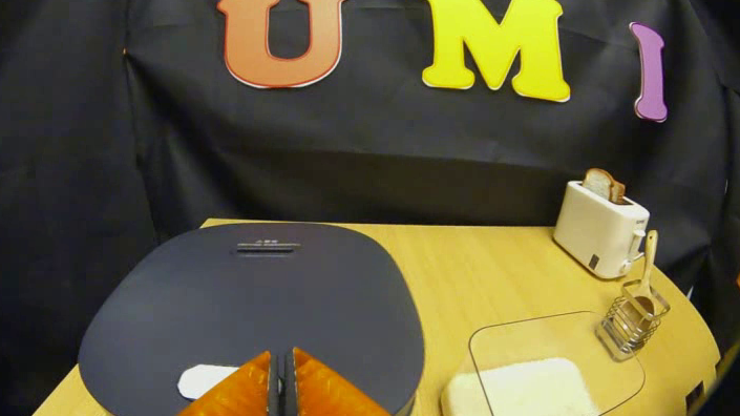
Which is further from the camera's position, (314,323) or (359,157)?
(359,157)

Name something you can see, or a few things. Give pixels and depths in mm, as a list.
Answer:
- lidded container (524, 401): 279 mm
- rice cooker (246, 307): 168 mm

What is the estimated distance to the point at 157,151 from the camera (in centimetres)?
71.8

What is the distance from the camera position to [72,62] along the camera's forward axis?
48.2cm

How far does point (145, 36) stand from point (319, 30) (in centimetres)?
44.4

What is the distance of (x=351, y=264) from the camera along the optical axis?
22.1cm

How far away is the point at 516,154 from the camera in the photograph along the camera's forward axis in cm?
68.6

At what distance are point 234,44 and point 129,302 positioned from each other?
685 mm

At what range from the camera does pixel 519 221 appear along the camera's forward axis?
0.778 meters

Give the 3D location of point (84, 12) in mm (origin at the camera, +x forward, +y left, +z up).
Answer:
(451, 652, 584)

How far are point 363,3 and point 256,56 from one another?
272 millimetres

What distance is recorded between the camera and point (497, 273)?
22.37 inches

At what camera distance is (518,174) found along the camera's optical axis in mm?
711

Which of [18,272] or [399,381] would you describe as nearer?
[399,381]

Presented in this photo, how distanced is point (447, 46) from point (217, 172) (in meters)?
0.616

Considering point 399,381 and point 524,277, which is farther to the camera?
point 524,277

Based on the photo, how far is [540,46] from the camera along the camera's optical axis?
0.567 meters

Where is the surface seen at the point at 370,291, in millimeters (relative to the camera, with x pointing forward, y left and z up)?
(196, -2, -57)
